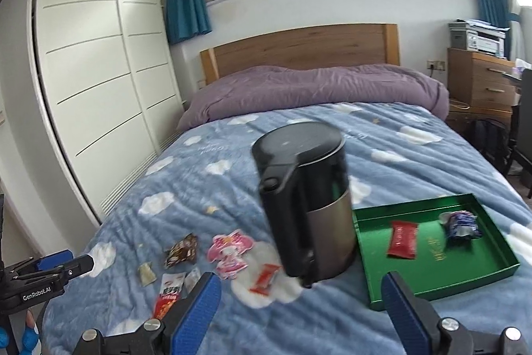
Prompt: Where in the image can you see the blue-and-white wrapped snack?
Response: column 460, row 224

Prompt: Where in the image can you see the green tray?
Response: column 502, row 272

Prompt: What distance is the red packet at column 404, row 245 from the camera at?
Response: 42.3 centimeters.

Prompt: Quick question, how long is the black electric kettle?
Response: 26.1 centimeters.

